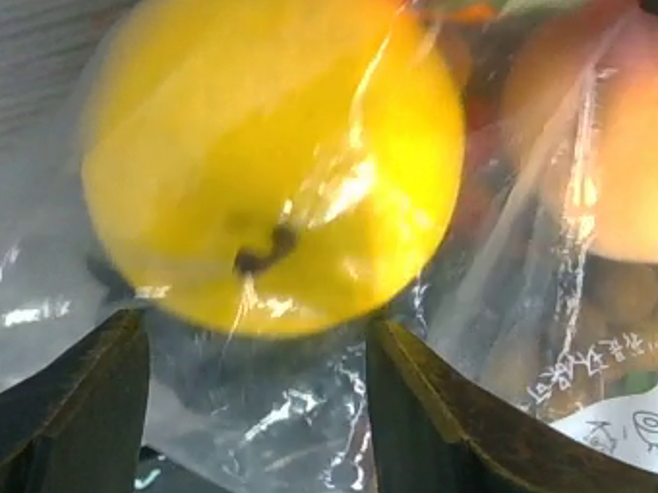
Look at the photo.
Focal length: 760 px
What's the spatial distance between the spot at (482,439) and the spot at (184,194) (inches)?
Somewhere around 3.3 inches.

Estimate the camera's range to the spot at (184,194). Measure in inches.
Estimated at 5.8 inches.

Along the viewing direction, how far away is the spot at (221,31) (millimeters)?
Looks like 142 millimeters.

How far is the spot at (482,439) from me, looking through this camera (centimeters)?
It's 8.7 centimeters away.

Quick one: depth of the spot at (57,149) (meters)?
Around 0.213 meters.

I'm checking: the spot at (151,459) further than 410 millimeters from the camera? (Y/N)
N

